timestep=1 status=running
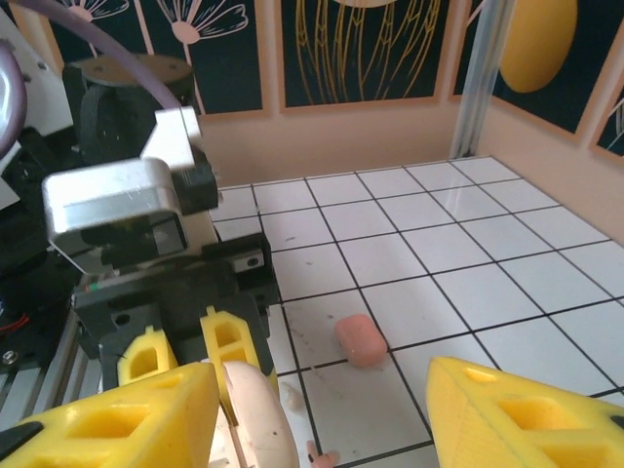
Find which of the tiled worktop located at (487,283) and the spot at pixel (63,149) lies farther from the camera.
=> tiled worktop located at (487,283)
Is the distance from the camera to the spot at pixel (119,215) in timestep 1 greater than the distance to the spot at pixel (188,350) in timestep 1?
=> no
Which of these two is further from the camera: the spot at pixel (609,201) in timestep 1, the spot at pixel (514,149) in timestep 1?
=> spot at pixel (514,149) in timestep 1
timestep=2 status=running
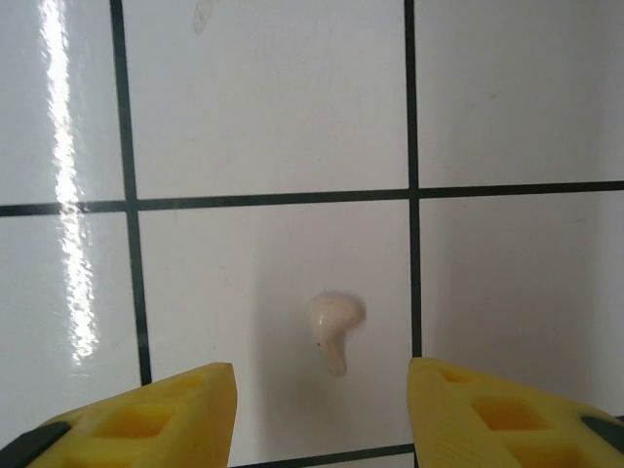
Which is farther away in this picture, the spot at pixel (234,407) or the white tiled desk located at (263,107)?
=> white tiled desk located at (263,107)
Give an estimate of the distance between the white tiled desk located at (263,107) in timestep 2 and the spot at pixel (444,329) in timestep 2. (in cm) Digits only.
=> 10.6
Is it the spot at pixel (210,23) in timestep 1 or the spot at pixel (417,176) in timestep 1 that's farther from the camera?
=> spot at pixel (417,176) in timestep 1
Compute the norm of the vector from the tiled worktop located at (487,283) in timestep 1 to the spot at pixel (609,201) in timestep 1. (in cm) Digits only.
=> 25.2
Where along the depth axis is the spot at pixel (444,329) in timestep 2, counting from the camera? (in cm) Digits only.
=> 14.9
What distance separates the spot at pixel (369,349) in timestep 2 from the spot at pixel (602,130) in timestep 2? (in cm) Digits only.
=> 12.7
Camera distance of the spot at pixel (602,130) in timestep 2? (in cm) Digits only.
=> 15.1
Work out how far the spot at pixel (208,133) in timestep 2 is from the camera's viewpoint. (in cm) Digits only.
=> 13.1
